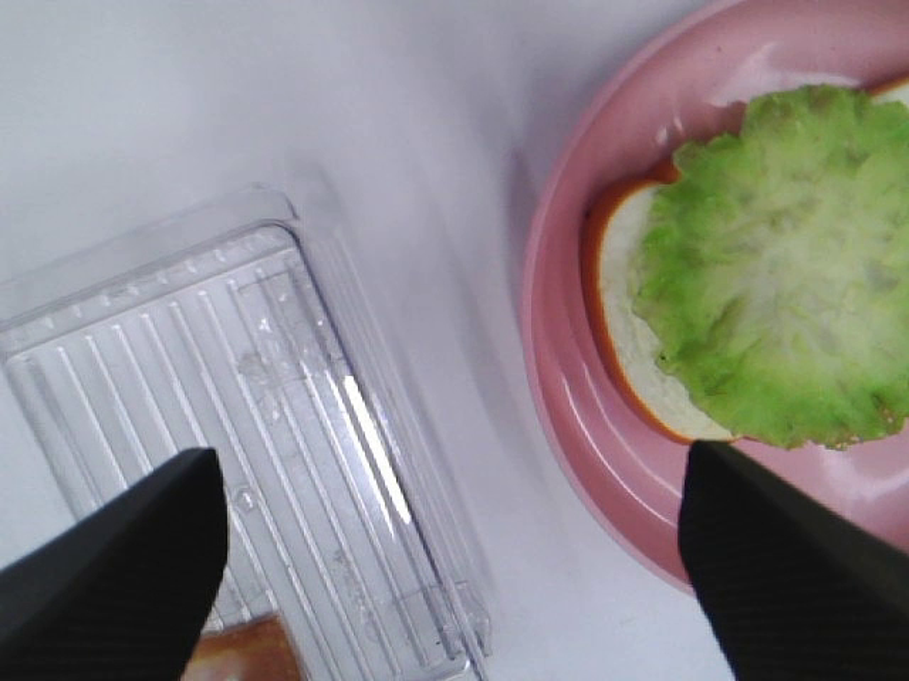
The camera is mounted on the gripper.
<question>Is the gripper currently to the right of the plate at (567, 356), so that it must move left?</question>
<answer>no</answer>
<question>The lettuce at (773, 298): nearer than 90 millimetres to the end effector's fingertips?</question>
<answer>no</answer>
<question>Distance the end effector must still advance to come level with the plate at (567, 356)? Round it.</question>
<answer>5 inches ahead.</answer>
